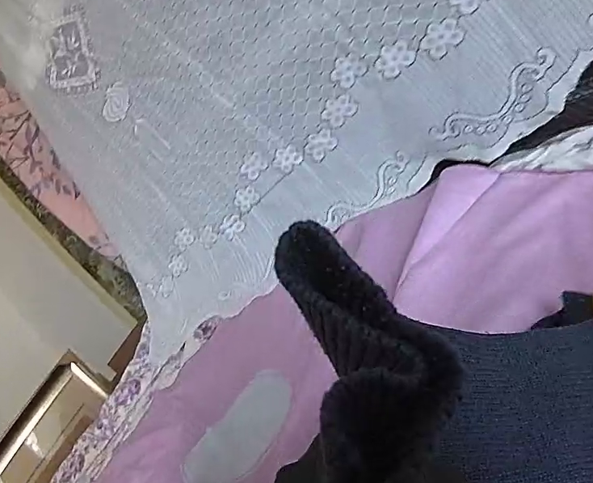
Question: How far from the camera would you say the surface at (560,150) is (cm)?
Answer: 41.1 centimeters

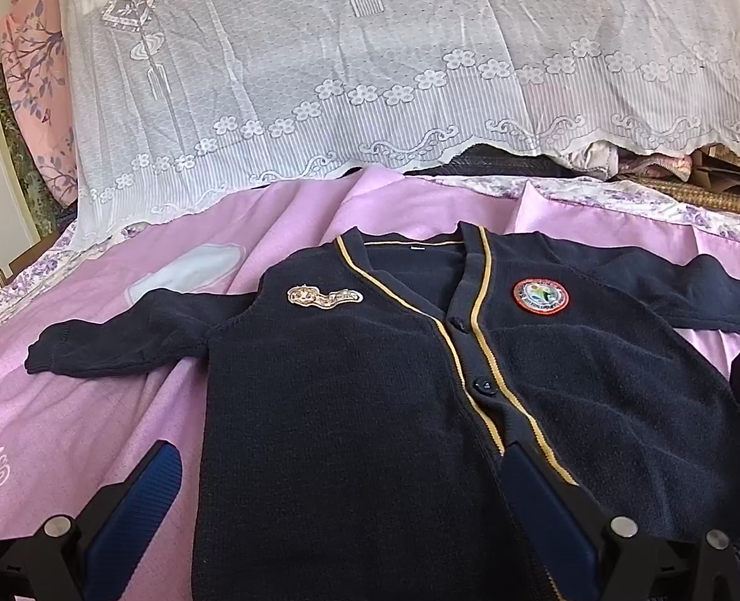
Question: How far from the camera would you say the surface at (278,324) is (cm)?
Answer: 27.6 centimeters

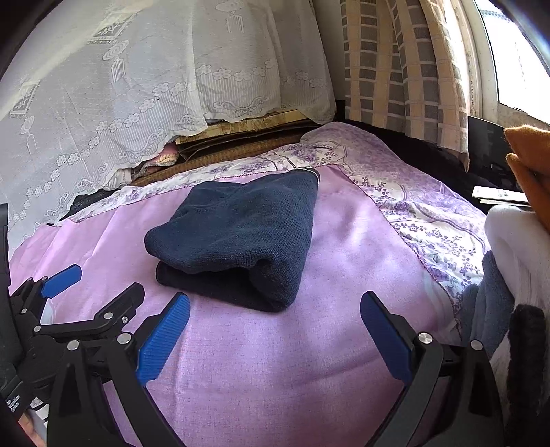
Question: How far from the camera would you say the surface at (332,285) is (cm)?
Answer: 19.1 centimeters

